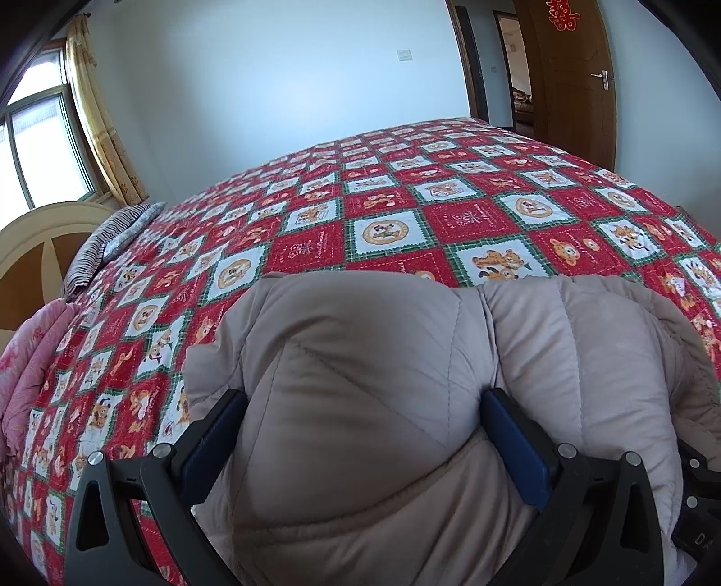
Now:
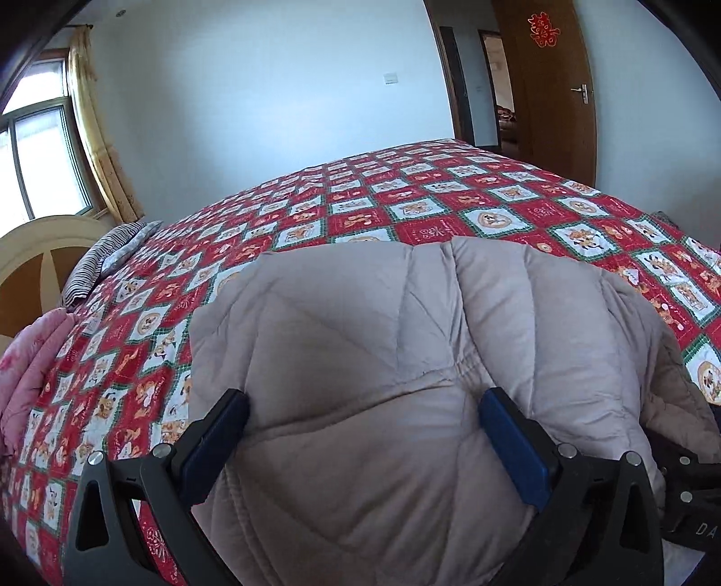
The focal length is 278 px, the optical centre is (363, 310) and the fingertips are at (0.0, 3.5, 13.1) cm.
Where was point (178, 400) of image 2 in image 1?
[174, 416]
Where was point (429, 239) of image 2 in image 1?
[463, 226]
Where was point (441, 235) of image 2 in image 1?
[477, 223]
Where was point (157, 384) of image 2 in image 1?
[151, 395]
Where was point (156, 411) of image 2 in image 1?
[150, 429]
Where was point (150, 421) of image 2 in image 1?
[145, 440]
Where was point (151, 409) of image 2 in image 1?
[146, 424]
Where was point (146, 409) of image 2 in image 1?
[140, 422]
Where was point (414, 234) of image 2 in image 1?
[446, 219]
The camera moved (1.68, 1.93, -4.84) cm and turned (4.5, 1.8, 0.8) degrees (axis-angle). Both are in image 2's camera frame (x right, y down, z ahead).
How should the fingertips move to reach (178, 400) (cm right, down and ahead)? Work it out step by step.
In image 1: (174, 416)
Lens distortion: too large to triangulate
Estimated depth ≈ 22.3 cm
Right of the camera ≈ -18.6 cm
Down from the camera ≈ 9.0 cm
Offset = (right, down, depth) - fingertips = (-18.6, 9.0, 22.3) - (0.0, 3.5, 13.1) = (-18.6, 5.5, 9.2) cm
Is that point where the fingertips would close? no
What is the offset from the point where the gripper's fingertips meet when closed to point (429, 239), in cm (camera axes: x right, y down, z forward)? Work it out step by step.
In image 1: (463, 226)
Lens distortion: too large to triangulate
Estimated depth ≈ 34.0 cm
Right of the camera ≈ 8.4 cm
Down from the camera ≈ -9.1 cm
Offset = (right, down, depth) - fingertips = (8.4, -9.1, 34.0) - (0.0, 3.5, 13.1) = (8.4, -12.6, 20.9) cm
Is that point where the fingertips would close? no
